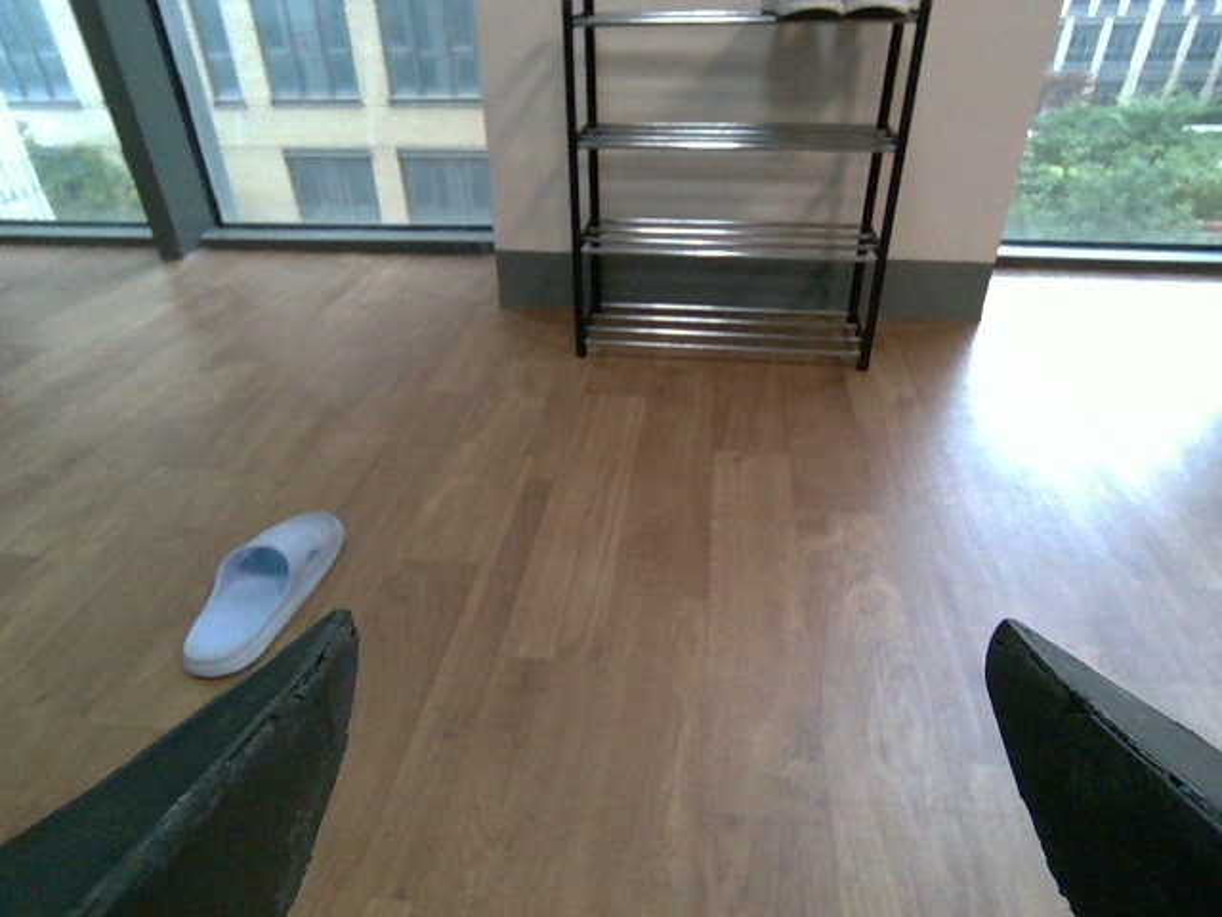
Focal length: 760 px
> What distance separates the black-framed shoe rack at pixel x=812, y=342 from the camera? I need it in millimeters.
1455 millimeters
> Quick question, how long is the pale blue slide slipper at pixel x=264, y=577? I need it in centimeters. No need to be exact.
23 centimeters
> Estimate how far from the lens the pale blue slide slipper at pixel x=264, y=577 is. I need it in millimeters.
857 millimeters
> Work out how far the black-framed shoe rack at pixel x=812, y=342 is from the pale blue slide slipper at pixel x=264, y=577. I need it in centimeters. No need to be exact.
105 centimeters
